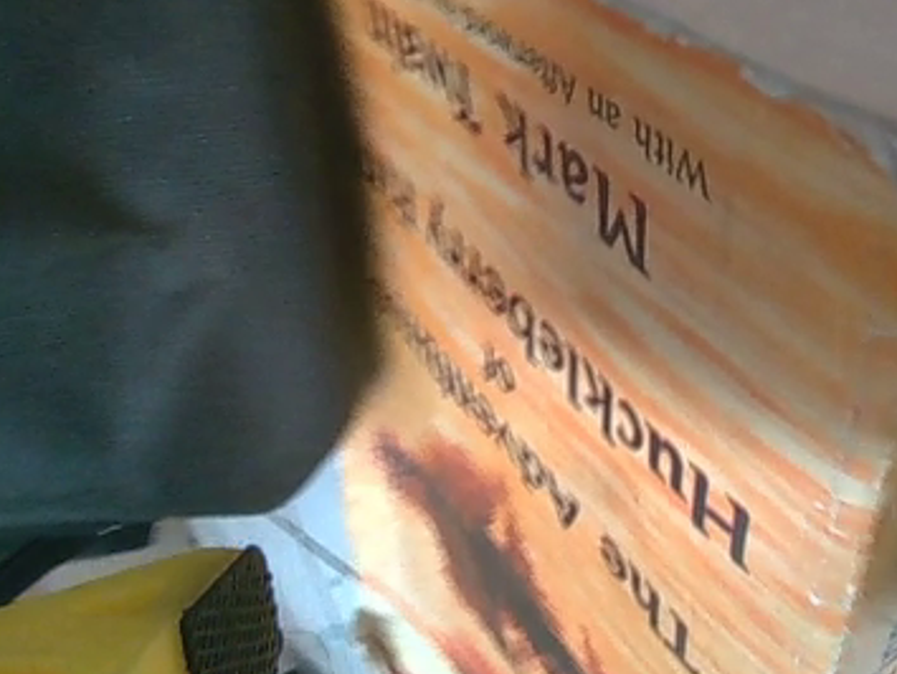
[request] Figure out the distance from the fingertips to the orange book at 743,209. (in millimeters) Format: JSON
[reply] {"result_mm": 40}
